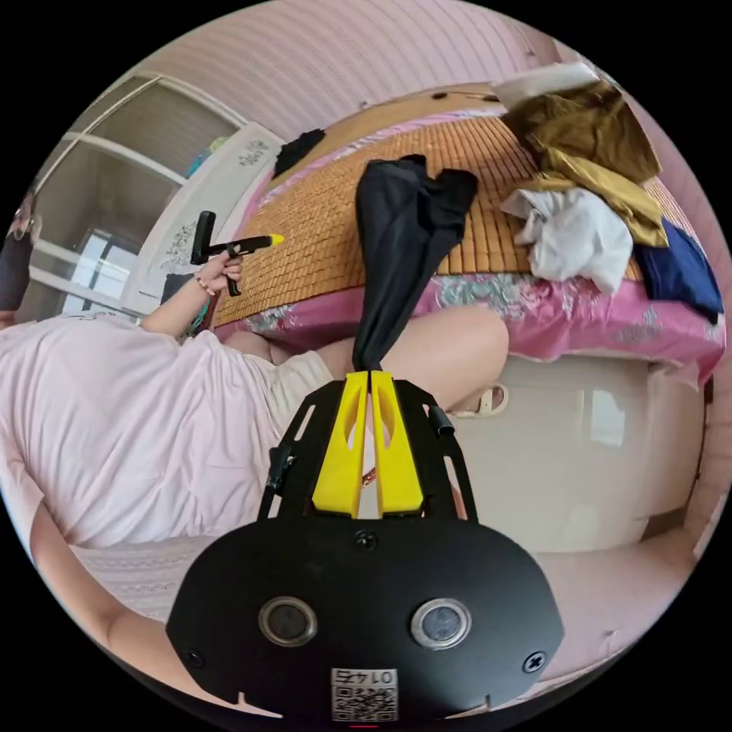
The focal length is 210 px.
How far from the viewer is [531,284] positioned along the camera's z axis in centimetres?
28.0

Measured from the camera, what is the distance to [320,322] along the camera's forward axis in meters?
0.552

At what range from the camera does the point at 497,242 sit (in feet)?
1.025

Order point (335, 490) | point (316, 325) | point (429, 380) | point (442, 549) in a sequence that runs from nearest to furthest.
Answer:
point (442, 549) < point (335, 490) < point (429, 380) < point (316, 325)

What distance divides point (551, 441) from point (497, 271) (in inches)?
26.93

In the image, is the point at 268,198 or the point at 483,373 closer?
the point at 483,373

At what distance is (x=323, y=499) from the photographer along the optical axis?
0.059 m

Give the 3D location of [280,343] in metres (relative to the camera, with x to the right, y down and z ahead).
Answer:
(-0.312, -0.111, 0.768)

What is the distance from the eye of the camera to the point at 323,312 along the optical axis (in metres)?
0.532

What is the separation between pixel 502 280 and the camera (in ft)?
1.006

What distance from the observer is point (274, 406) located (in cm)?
30.7

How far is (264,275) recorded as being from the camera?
2.339ft

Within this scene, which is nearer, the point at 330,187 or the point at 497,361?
the point at 497,361

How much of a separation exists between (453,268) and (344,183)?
25.35 inches

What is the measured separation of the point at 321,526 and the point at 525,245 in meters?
0.474

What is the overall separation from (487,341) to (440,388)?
10.4 cm

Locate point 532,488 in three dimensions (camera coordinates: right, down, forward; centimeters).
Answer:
(62.3, 42.5, 57.5)

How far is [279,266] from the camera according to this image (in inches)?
26.39

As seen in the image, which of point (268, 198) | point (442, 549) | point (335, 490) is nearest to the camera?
point (442, 549)

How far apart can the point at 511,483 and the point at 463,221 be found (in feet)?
2.761

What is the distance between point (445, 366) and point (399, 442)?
22.3 cm

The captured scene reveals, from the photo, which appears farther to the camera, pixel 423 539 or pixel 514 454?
pixel 514 454

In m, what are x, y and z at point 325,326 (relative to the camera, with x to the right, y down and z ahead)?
(-0.102, -0.124, 0.563)
